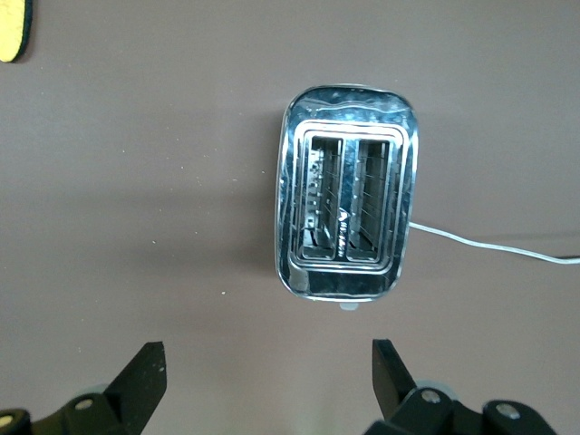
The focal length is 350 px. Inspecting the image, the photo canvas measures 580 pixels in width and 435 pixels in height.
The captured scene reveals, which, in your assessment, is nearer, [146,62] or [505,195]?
[146,62]

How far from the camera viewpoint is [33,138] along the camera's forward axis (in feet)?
1.809

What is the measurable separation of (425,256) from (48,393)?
724 millimetres

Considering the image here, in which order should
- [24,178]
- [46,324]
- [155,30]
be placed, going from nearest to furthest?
[155,30] < [24,178] < [46,324]

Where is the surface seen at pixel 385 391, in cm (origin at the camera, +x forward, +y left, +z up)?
(12.8, -3.4, -6.3)

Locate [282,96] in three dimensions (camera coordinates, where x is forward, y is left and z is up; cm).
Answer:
(54.5, 1.6, 19.1)

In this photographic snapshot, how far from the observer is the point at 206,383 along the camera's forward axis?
64.0 cm

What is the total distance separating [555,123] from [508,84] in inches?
4.00

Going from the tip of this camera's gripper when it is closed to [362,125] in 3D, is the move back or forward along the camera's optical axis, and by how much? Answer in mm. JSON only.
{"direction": "forward", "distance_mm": 216}

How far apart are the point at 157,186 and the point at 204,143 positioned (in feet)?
0.343

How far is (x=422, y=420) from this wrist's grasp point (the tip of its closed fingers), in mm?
84

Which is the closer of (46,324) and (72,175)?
(72,175)

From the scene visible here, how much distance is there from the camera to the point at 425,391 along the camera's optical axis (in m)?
0.107

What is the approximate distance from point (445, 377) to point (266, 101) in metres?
0.583

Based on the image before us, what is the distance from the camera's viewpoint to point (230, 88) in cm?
54.2

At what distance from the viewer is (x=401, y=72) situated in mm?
540

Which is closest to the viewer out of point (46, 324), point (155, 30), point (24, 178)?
point (155, 30)

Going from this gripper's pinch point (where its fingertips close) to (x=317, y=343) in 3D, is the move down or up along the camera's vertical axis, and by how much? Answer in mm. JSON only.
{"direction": "down", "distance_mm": 163}

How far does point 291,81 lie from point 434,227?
0.333m

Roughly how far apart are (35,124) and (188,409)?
55.6cm

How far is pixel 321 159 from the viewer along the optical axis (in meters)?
0.455

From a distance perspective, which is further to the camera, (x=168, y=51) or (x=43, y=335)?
(x=43, y=335)

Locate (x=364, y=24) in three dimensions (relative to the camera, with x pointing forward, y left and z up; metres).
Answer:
(0.526, -0.110, 0.295)

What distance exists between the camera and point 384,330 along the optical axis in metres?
0.623

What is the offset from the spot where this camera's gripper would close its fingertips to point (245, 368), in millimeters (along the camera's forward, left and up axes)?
(471, 75, -212)

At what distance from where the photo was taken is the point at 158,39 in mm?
528

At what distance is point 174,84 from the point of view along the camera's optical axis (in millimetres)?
540
